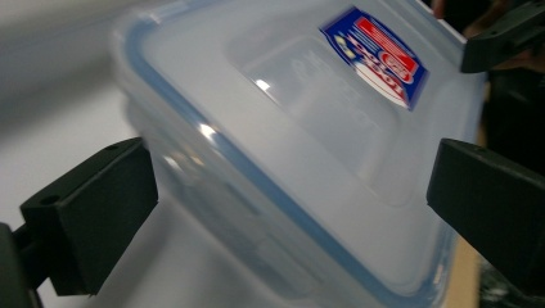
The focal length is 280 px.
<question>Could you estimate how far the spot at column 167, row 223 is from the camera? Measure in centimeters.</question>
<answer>12.3 centimeters</answer>
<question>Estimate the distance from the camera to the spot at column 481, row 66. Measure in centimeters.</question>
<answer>16.6 centimeters</answer>
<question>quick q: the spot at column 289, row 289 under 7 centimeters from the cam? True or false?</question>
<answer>false</answer>
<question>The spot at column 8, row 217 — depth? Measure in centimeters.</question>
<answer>10.2 centimeters</answer>
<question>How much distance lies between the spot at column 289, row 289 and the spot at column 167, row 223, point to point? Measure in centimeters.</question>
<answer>6.5 centimeters</answer>
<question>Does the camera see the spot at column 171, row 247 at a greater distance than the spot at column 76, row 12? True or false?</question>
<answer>false</answer>
